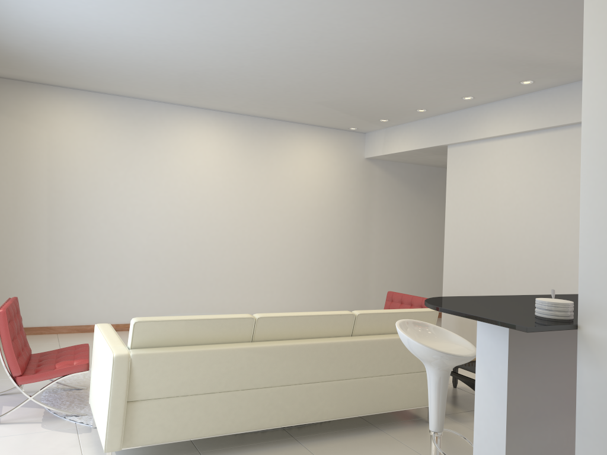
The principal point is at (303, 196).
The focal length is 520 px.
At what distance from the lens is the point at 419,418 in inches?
170

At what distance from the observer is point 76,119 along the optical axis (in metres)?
6.91

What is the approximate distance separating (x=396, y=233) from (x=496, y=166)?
3.01 metres

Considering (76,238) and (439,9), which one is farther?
(76,238)

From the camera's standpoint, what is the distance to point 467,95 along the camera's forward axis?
6.26 m

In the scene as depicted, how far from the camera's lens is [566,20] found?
13.1 ft

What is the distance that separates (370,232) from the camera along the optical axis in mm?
8993

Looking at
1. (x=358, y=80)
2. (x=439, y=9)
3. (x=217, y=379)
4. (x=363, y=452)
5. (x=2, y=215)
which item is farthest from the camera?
(x=2, y=215)

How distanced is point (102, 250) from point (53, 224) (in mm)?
701

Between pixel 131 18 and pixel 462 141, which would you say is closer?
pixel 131 18

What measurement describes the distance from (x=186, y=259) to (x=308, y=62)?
11.8ft

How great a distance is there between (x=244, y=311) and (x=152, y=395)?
189 inches

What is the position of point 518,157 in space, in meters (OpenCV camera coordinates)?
(2.55, -0.47, 6.22)

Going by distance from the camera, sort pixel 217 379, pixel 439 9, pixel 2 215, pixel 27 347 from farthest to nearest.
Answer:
pixel 2 215 → pixel 27 347 → pixel 439 9 → pixel 217 379

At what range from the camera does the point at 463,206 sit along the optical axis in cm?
696

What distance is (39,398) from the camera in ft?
14.2

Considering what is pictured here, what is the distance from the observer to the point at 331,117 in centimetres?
790

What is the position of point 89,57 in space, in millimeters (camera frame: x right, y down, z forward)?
(-2252, -1469, 5529)

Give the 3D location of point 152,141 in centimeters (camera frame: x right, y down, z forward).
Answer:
(-211, -77, 735)

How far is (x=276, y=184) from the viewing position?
26.9ft

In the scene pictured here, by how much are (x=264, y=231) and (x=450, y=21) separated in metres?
4.75

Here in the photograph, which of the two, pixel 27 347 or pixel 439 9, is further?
pixel 27 347

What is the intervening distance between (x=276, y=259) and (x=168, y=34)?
429 centimetres
